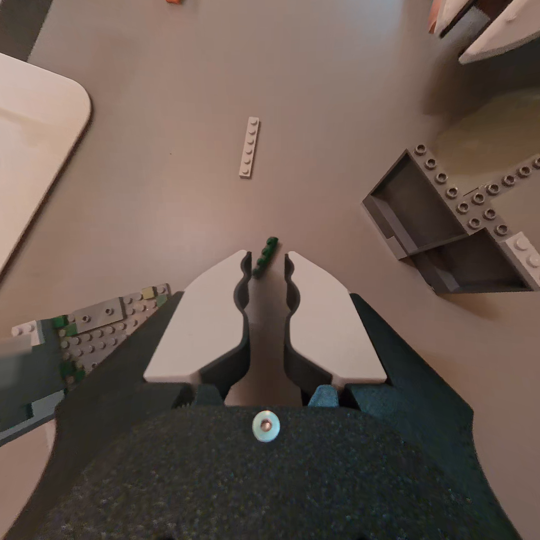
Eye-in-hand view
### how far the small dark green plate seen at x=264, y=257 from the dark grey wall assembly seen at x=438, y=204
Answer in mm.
101 mm

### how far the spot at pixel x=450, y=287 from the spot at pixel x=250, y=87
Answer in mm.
207 mm

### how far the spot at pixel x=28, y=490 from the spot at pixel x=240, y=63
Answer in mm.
343 mm

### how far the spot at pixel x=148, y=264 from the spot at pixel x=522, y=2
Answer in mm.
226 mm

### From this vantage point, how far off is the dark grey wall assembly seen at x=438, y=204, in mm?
111 mm

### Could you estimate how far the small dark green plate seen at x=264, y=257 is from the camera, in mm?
158 mm

